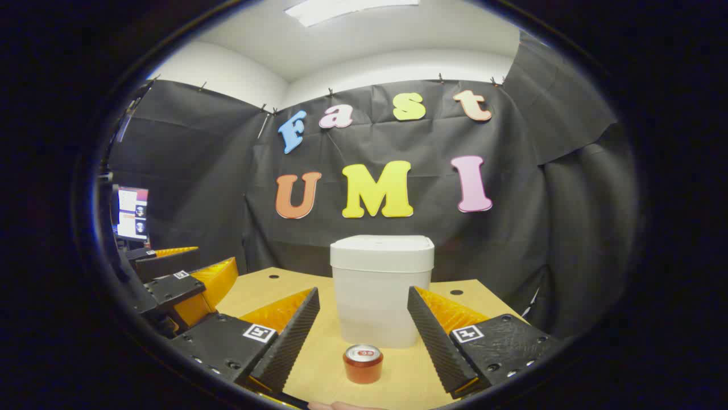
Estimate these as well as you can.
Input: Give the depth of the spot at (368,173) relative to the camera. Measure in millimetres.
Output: 885 mm
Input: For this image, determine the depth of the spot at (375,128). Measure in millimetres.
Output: 925 mm
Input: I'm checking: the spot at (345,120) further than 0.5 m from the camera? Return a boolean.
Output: true
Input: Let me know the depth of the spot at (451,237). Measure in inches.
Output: 28.9 in
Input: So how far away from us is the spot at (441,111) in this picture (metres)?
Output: 0.817 m
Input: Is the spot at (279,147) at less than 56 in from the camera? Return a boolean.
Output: true
